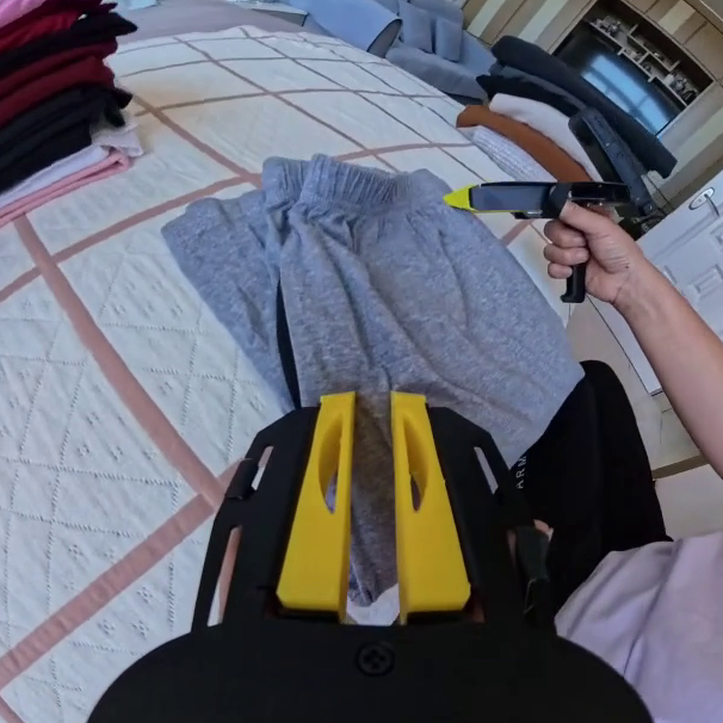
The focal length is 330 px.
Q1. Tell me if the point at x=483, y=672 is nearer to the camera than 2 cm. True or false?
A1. False

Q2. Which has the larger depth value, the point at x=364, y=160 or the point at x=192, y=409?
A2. The point at x=364, y=160

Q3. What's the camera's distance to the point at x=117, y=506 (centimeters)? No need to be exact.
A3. Around 13 cm

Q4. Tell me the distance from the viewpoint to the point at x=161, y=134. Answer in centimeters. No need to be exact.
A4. Around 28 cm

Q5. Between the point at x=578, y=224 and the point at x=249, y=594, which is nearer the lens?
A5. The point at x=249, y=594

